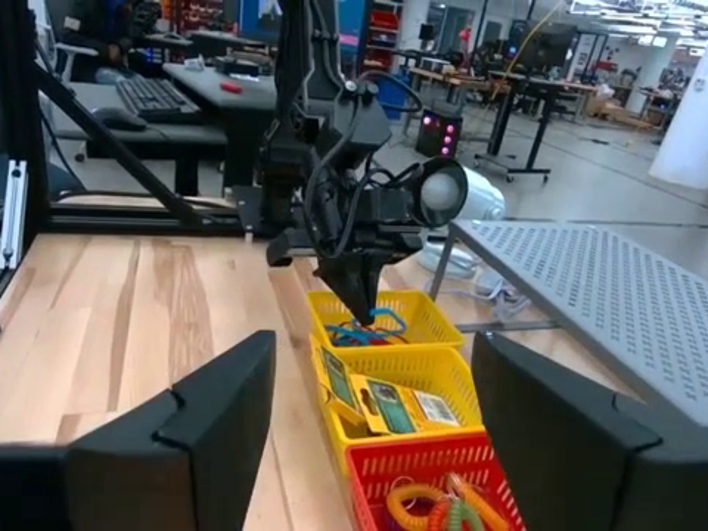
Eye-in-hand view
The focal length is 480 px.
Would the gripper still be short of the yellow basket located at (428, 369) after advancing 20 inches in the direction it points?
no
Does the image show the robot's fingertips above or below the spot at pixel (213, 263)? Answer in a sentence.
The robot's fingertips appear below the spot at pixel (213, 263) in the image.
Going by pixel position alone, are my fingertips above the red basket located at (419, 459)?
Yes.
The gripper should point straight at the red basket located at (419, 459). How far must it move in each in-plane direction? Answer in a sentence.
To face the red basket located at (419, 459) head-on, the hand should translate 2.4 inches right and 8.5 inches down.
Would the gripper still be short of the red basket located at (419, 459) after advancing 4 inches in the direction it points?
yes
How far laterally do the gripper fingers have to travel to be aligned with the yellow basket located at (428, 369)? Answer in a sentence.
Taken left-right from the claw, the yellow basket located at (428, 369) is located 3.6 inches right.
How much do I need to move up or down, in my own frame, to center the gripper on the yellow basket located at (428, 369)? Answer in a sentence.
To bring the jaws onto the yellow basket located at (428, 369) vertically in the wrist view, the gripper should travel 8.4 inches down.
